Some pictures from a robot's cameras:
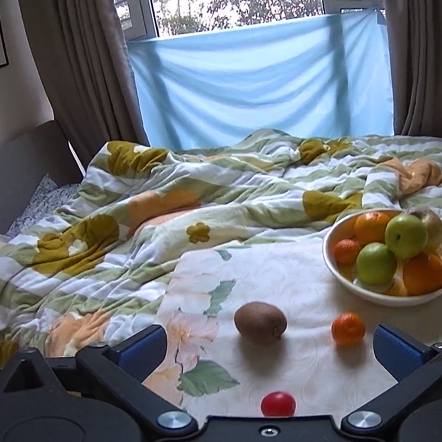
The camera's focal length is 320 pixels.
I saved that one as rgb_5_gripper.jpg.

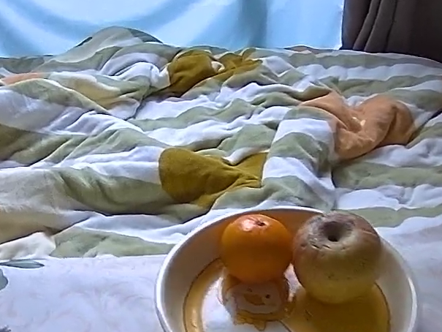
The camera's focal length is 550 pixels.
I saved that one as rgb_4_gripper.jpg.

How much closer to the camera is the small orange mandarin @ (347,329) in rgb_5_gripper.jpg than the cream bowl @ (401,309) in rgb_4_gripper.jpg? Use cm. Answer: 7.1cm
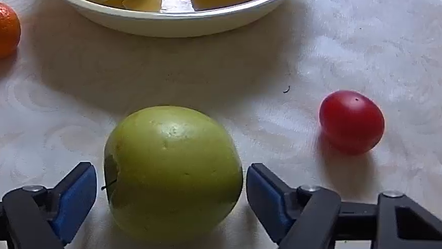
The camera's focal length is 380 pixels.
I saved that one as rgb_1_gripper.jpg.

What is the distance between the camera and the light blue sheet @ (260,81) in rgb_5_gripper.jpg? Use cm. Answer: 143.1cm
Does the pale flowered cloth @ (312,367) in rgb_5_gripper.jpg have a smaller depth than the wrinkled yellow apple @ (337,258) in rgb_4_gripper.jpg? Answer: yep
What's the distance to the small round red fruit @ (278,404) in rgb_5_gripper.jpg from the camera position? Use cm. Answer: 27.6cm
